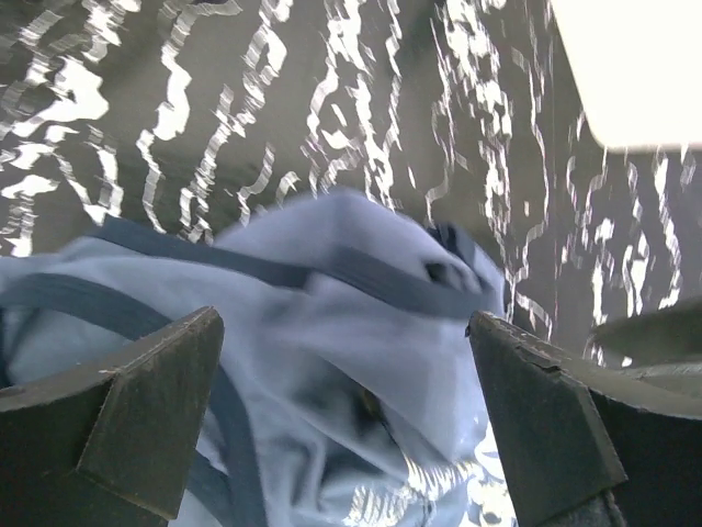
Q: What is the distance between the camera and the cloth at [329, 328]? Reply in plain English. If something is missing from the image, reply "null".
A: The depth is 19.0 cm.
